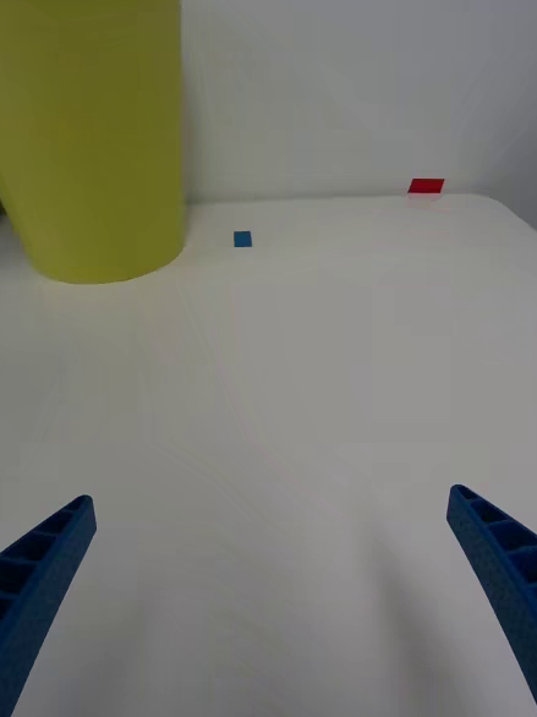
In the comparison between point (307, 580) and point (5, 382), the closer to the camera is point (307, 580).
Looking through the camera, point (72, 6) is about 31 centimeters away.
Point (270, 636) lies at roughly 21 centimeters from the camera.
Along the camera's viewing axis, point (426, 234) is 53 centimeters out.
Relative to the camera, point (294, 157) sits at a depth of 58 centimeters.
